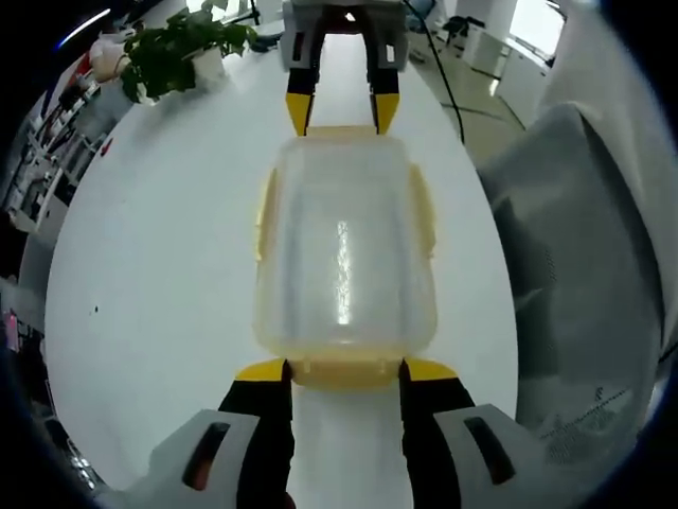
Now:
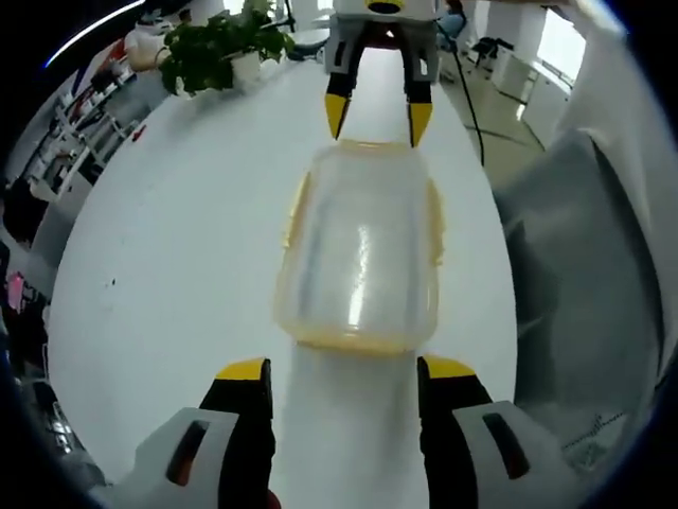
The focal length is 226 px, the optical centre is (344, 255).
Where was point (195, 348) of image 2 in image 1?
[182, 376]
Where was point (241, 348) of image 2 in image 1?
[227, 372]
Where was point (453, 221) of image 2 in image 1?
[441, 207]
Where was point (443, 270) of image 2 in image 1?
[436, 264]
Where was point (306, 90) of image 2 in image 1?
[271, 81]
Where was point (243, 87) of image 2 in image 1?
[205, 85]
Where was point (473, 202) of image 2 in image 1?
[460, 184]
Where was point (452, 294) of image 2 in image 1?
[448, 289]
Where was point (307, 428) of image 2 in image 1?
[310, 448]
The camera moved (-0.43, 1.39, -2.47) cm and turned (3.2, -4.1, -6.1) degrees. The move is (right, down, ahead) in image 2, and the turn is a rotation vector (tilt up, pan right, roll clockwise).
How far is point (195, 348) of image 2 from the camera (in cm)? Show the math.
Match in image 1: (182, 376)
Lens distortion: too large to triangulate
Estimated depth ≈ 19.3 cm
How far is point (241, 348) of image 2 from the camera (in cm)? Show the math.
Match in image 1: (227, 372)
Lens distortion: too large to triangulate
Estimated depth ≈ 19.4 cm
